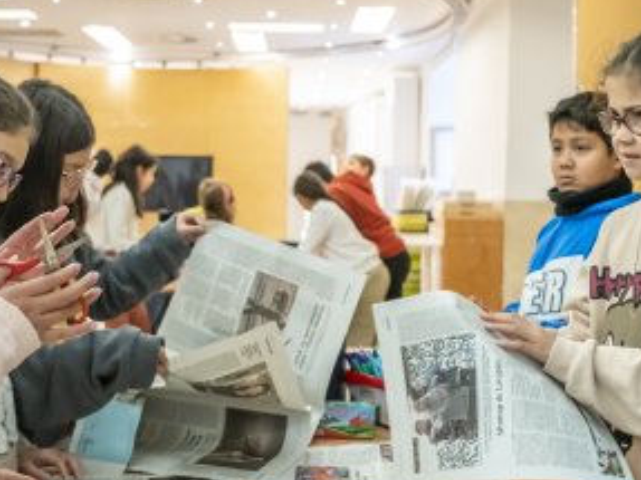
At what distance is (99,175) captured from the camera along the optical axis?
7606 millimetres

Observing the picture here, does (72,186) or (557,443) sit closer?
(557,443)

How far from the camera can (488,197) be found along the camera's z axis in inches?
270

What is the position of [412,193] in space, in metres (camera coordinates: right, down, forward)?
(0.94, -0.49, 8.68)

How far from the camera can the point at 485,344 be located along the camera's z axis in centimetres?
124

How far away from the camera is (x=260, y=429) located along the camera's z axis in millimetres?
1495

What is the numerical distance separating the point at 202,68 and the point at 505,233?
18.4 feet

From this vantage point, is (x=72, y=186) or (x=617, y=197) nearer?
(x=72, y=186)

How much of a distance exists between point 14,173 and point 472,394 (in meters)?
0.81

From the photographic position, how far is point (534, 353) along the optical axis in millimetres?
1243

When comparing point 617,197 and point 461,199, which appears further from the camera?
point 461,199

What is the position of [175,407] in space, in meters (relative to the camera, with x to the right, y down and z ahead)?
(-0.26, 0.30, 1.55)

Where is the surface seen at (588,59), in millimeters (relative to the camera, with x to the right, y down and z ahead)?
(1536, -1037, 4787)

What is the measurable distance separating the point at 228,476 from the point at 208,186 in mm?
3572

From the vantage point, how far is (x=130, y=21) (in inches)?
322

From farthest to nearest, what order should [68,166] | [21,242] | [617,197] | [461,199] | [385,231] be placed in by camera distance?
[461,199] > [385,231] > [617,197] > [68,166] > [21,242]

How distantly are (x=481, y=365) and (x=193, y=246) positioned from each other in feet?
2.47

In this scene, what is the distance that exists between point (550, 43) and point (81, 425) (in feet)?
17.9

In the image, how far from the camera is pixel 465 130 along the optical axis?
792 cm

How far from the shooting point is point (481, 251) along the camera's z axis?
632cm

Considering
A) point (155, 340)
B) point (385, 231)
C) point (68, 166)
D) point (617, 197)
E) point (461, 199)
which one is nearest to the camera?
point (155, 340)

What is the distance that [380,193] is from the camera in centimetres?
1310

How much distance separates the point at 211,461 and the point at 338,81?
468 inches
